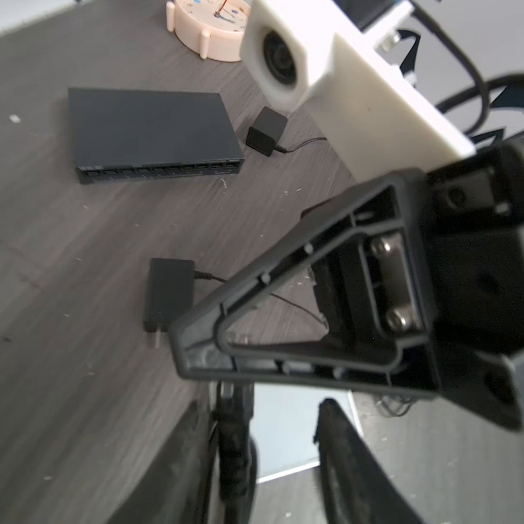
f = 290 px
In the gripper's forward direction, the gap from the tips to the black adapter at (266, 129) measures 31.0 centimetres.
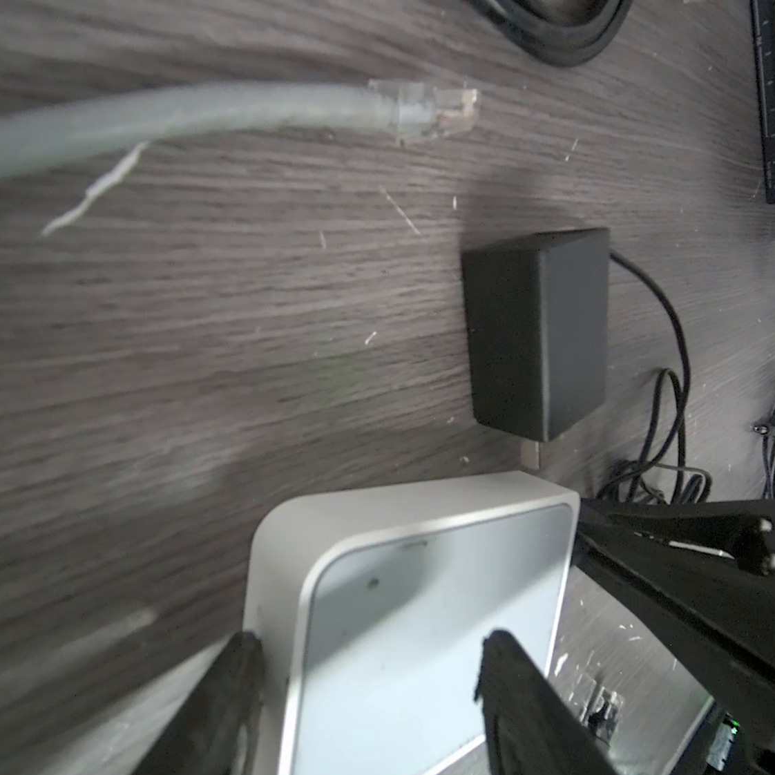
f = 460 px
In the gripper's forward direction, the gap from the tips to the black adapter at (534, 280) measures 5.1 centimetres.
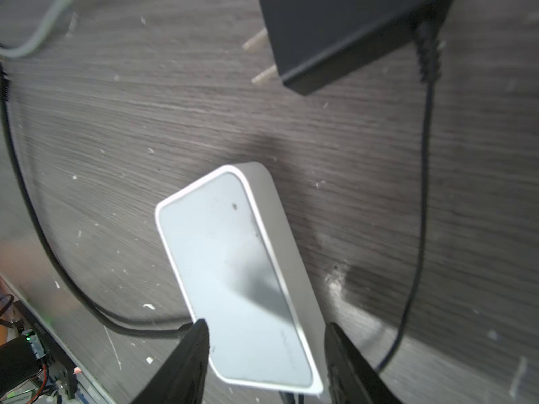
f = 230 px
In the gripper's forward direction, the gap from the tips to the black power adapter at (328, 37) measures 1.9 centimetres.
